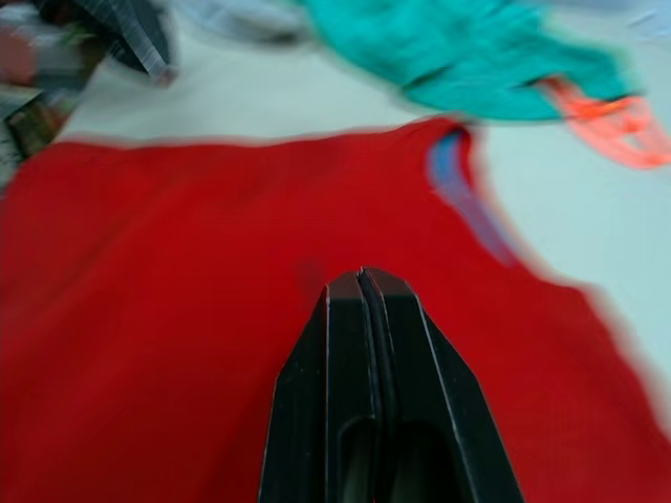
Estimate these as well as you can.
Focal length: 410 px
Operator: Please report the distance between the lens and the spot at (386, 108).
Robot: 315mm
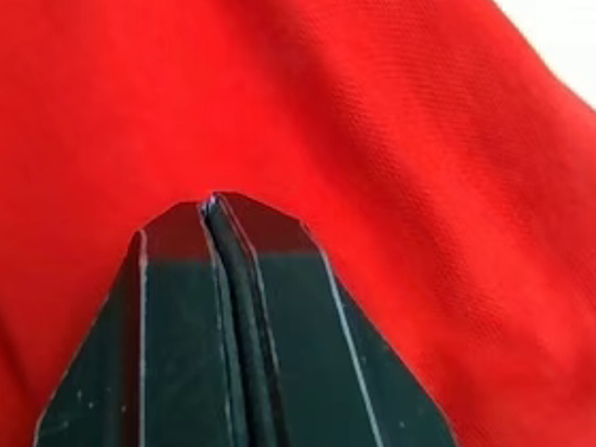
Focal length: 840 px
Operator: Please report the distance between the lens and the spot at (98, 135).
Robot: 100mm
